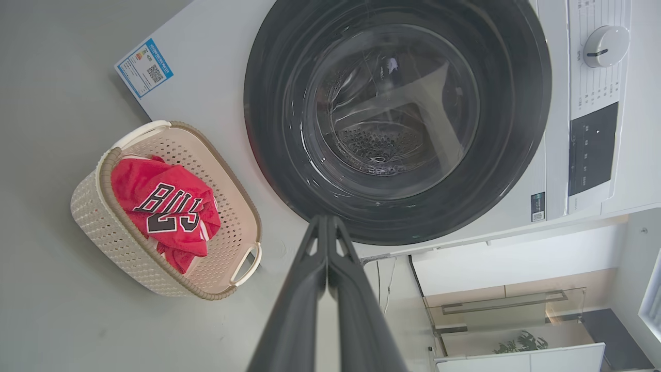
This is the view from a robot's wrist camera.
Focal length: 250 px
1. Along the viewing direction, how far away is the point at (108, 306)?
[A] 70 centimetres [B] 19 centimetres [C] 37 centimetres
C
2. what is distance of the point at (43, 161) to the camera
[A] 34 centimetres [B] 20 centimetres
A
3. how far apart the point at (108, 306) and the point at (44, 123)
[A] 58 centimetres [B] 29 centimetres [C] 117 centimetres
B
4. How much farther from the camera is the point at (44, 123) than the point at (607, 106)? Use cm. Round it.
6 centimetres
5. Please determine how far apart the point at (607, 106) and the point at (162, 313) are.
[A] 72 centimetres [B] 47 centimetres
A
